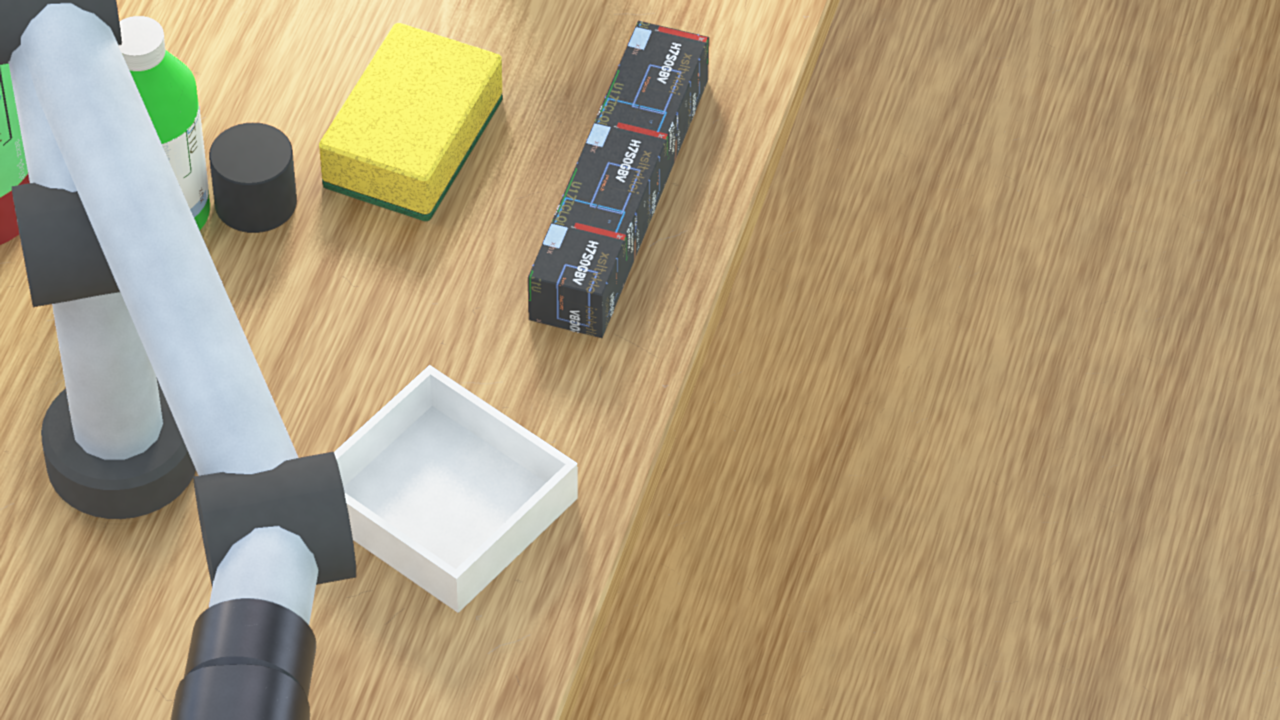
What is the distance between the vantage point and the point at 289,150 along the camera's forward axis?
7.878 ft

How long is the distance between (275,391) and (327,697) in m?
0.21

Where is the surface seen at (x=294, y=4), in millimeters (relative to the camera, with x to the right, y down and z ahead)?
(-213, -219, 2536)

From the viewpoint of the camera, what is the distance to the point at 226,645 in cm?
196.3

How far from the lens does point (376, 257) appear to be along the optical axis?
94.86 inches

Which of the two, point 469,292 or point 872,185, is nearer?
point 469,292

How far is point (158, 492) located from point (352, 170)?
25.1cm

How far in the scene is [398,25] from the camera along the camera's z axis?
8.109 feet

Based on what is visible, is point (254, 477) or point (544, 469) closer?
point (254, 477)

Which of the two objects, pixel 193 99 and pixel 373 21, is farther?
pixel 373 21

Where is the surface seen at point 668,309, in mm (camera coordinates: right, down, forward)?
(17, -29, 2386)

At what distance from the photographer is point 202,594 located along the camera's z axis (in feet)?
7.41

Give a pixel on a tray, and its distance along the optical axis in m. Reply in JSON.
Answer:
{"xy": [450, 487], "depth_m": 2.301}

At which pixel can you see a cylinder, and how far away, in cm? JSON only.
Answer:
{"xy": [253, 177], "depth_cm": 238.8}

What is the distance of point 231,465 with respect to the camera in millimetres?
2042

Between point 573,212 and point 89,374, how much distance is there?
32.0cm

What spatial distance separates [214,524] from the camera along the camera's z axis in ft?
6.62

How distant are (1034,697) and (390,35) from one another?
86.7cm

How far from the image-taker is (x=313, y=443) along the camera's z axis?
2324 mm
